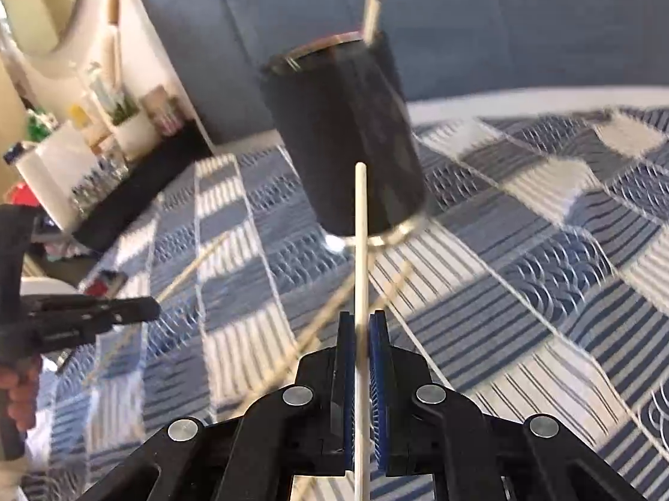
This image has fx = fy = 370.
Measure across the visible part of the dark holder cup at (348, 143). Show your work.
True span ≈ 9.3 cm
Opposite edges: (292, 160), (408, 126)
Apparent span = √((408 - 292)² + (160 - 126)²) = 121 px
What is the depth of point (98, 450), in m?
0.213
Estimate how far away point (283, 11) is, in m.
0.474
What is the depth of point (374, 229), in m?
0.302
